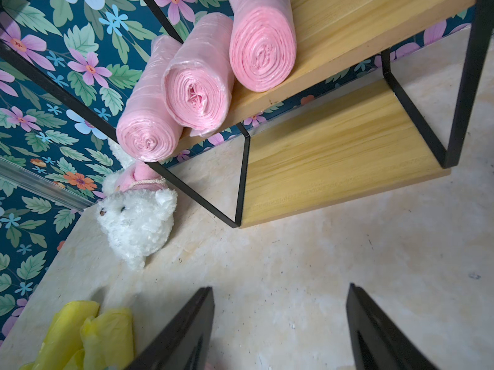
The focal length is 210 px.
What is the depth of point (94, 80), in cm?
44.2
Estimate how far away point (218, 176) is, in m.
0.445
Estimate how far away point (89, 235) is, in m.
0.591
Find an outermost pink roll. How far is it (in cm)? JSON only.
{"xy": [263, 48], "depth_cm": 13.6}
